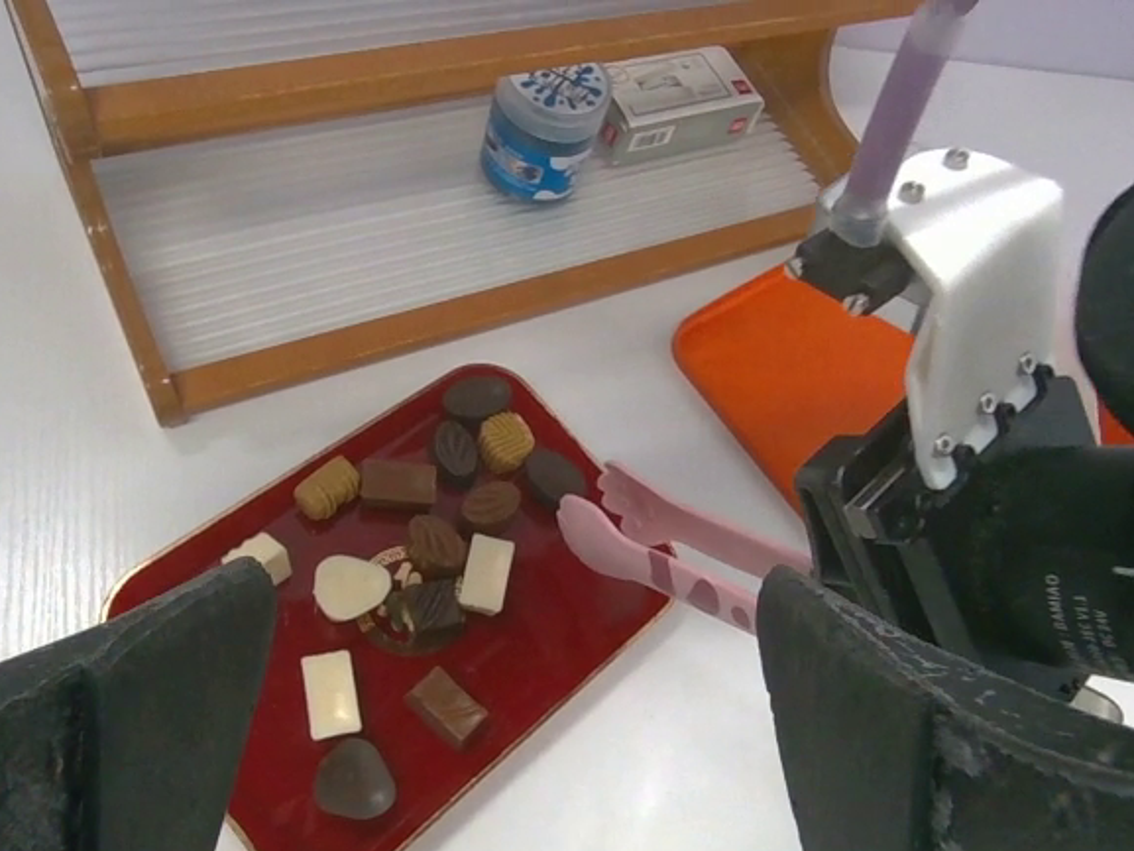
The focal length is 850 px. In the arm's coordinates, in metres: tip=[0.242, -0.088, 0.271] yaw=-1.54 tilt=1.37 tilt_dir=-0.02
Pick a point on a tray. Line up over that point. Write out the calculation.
Tray: pixel (527, 653)
Spot straight below the gripper: (385, 773)
Offset right in the picture ≈ 0.064 m
Offset up in the picture ≈ 0.062 m
Picture right, in the arm's axes = (cos(yaw), sin(yaw)) = (cos(-1.54), sin(-1.54)) = (0.031, -1.000)
Picture up, in the arm's axes = (-sin(yaw), cos(yaw)) = (1.000, 0.031)
Move = offset right · picture right + offset up · picture up = 0.064 · (0.031, -1.000) + 0.062 · (1.000, 0.031) = (0.064, -0.062) m
Goal = tip + move = (0.242, -0.088) + (0.064, -0.062) = (0.306, -0.150) m
Length of the move = √(0.064² + (-0.062)²) = 0.089 m
Lined up already (within 0.02 m)? 0.089 ≥ 0.02, so no
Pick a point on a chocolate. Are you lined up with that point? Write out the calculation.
Chocolate: pixel (435, 698)
Spot straight below the gripper: (385, 773)
Offset right in the picture ≈ 0.019 m
Offset up in the picture ≈ 0.033 m
Picture right, in the arm's axes = (cos(yaw), sin(yaw)) = (cos(-1.54), sin(-1.54)) = (0.031, -1.000)
Picture up, in the arm's axes = (-sin(yaw), cos(yaw)) = (1.000, 0.031)
Move = offset right · picture right + offset up · picture up = 0.019 · (0.031, -1.000) + 0.033 · (1.000, 0.031) = (0.034, -0.018) m
Goal = tip + move = (0.242, -0.088) + (0.034, -0.018) = (0.276, -0.106) m
Length of the move = √(0.034² + (-0.018)²) = 0.038 m
Lined up (within 0.02 m)? 0.038 ≥ 0.02, so no
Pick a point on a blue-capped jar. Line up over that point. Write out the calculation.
Blue-capped jar: pixel (551, 99)
Spot straight below the gripper: (385, 773)
Offset right in the picture ≈ 0.049 m
Offset up in the picture ≈ 0.343 m
Picture right, in the arm's axes = (cos(yaw), sin(yaw)) = (cos(-1.54), sin(-1.54)) = (0.031, -1.000)
Picture up, in the arm's axes = (-sin(yaw), cos(yaw)) = (1.000, 0.031)
Move = offset right · picture right + offset up · picture up = 0.049 · (0.031, -1.000) + 0.343 · (1.000, 0.031) = (0.345, -0.038) m
Goal = tip + move = (0.242, -0.088) + (0.345, -0.038) = (0.587, -0.126) m
Length of the move = √(0.345² + (-0.038)²) = 0.347 m
Lined up already (within 0.02 m)? 0.347 ≥ 0.02, so no
